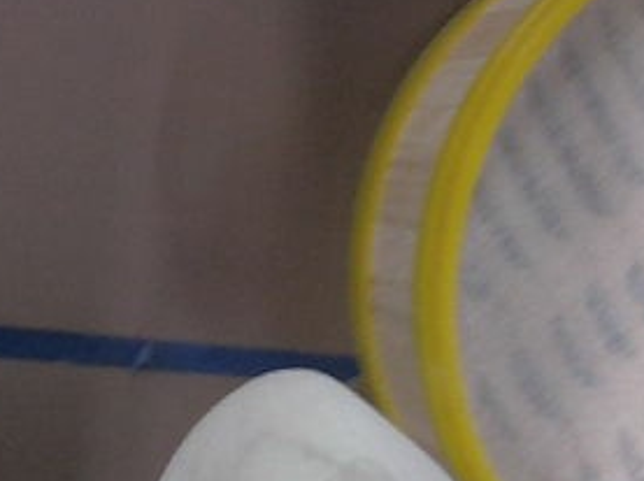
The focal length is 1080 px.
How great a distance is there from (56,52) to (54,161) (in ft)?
0.111

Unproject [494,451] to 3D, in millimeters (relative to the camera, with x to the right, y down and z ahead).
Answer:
(50, 63, 325)

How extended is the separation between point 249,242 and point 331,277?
31 mm

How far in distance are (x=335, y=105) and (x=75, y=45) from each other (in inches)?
3.43

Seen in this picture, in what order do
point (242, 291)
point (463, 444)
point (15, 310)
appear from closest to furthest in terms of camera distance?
1. point (463, 444)
2. point (15, 310)
3. point (242, 291)

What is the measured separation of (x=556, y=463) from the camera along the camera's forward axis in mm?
327

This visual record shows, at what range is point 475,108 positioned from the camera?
30.9 cm

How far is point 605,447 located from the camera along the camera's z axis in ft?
1.081

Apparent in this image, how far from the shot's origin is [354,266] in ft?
1.187

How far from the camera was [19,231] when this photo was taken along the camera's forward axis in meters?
0.330

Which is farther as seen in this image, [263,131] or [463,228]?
[263,131]

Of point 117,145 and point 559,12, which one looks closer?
point 559,12

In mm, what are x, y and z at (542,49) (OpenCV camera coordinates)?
(58, -51, 298)

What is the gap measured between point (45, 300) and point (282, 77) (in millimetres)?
105

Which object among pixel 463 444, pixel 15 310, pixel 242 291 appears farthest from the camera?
pixel 242 291

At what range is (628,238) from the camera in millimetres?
329

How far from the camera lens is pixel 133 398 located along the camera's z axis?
0.347 metres

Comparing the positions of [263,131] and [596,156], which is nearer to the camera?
[596,156]

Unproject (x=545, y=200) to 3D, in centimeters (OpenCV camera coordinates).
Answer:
(6.4, -1.1, 32.3)

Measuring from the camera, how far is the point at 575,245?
326mm

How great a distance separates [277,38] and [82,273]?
3.87 inches

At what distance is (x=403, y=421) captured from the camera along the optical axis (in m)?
0.346

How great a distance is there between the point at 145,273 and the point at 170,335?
0.074 feet
